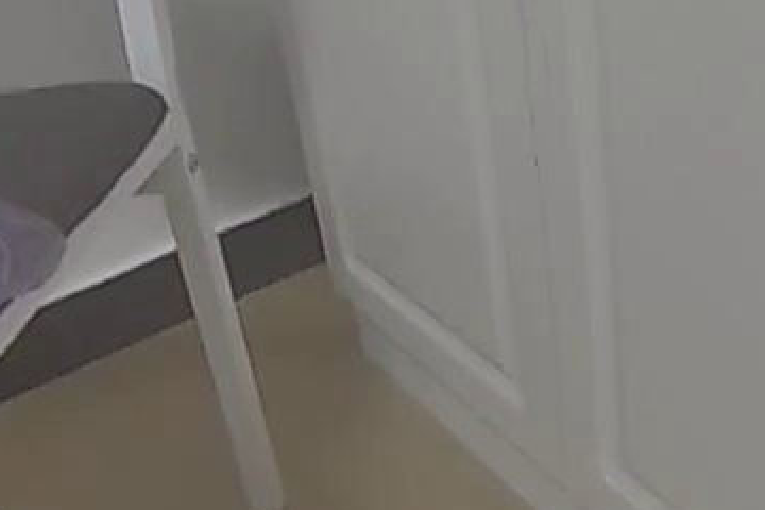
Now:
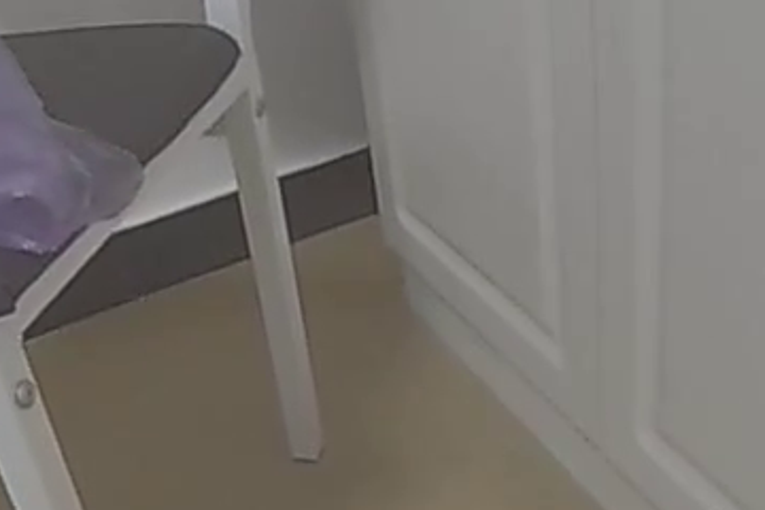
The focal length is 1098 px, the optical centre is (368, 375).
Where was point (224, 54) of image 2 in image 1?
[149, 110]
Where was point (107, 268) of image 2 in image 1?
[37, 342]
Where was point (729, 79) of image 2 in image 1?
[668, 100]
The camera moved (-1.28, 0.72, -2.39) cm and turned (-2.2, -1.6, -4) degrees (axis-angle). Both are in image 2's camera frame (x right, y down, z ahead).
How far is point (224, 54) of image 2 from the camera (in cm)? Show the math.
In image 1: (149, 110)
Lens distortion: too large to triangulate
Estimated depth ~ 73.2 cm
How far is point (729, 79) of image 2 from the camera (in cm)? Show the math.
In image 1: (668, 100)
Lens distortion: too large to triangulate
Estimated depth ~ 55.6 cm
